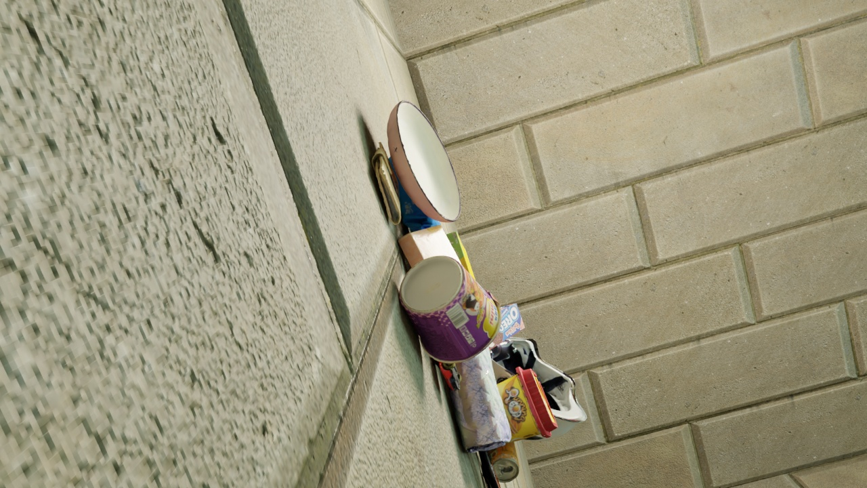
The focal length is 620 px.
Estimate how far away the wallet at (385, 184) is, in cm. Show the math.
Opposite edges: (376, 147), (398, 224)
Actual span ≈ 11.0 cm
Apparent span = √((398 − 376)² + (224 − 147)²) = 80 px
Distance from the camera = focal length × actual span ÷ apparent span = 620 × 11.0 ÷ 80 = 85.2 cm
